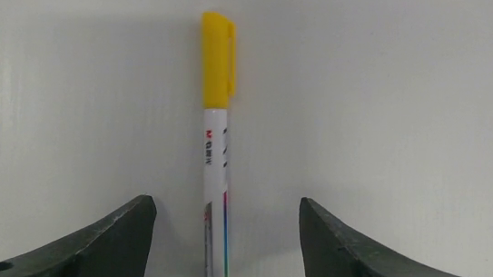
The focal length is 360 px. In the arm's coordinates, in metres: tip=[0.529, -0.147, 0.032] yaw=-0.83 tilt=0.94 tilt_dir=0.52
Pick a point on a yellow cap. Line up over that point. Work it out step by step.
Yellow cap: pixel (218, 28)
Going straight down, the gripper lands at: (234, 204)
Error right in the picture ≈ -0.010 m
Error up in the picture ≈ 0.077 m
Picture right, in the arm's axes = (cos(yaw), sin(yaw)) = (cos(-0.83), sin(-0.83)) = (0.675, -0.738)
Picture up, in the arm's axes = (-sin(yaw), cos(yaw)) = (0.738, 0.675)
Move = error right · picture right + error up · picture up = -0.010 · (0.675, -0.738) + 0.077 · (0.738, 0.675) = (0.050, 0.059) m
Target = tip + move = (0.529, -0.147) + (0.050, 0.059) = (0.579, -0.088) m
Length of the move = √(0.050² + 0.059²) = 0.077 m
Lined up before moving (within 0.02 m)? 0.077 ≥ 0.02, so no
